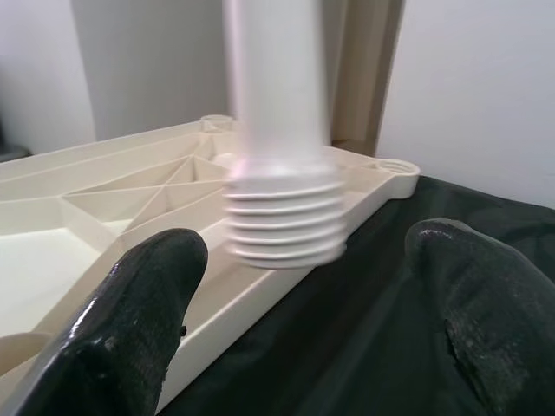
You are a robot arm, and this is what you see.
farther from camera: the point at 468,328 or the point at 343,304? The point at 343,304
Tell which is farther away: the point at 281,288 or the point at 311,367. The point at 281,288
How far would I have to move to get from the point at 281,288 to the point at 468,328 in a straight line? 6.6 inches
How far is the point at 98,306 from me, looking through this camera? 2.5 inches
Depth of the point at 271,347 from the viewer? 7.5 inches
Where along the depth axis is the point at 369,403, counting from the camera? 6.5 inches
